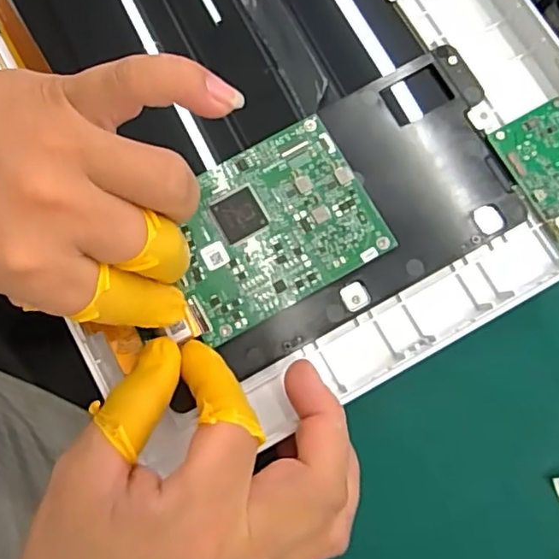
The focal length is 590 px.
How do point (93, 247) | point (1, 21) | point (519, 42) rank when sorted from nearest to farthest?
1. point (93, 247)
2. point (1, 21)
3. point (519, 42)

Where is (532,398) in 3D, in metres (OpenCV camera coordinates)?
(0.109, 0.050, 0.293)

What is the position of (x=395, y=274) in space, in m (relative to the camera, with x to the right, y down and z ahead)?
(0.048, -0.004, 0.271)

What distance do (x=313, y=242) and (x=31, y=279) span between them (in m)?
0.126

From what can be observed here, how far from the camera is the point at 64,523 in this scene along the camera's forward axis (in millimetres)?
206

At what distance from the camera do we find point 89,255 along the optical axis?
186 millimetres

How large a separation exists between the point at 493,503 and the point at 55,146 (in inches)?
9.41

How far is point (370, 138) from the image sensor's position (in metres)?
0.273

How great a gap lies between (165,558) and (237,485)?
1.28 inches

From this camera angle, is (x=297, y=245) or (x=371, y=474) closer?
(x=297, y=245)

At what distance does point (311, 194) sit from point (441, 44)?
0.100m

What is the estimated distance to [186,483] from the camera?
0.205 metres

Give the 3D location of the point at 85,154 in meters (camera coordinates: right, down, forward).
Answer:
(-0.063, -0.041, 0.177)

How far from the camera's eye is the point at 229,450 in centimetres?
21.0

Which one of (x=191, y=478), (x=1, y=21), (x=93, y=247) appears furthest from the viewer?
(x=1, y=21)

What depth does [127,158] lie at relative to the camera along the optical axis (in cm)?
18.0

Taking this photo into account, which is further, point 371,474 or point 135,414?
point 371,474

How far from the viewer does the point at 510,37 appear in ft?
0.959

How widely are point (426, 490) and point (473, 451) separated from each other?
0.090 ft

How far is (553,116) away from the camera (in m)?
0.287

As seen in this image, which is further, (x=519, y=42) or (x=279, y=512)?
(x=519, y=42)

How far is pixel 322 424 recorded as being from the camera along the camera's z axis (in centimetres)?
23.0

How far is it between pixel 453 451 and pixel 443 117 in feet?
0.497
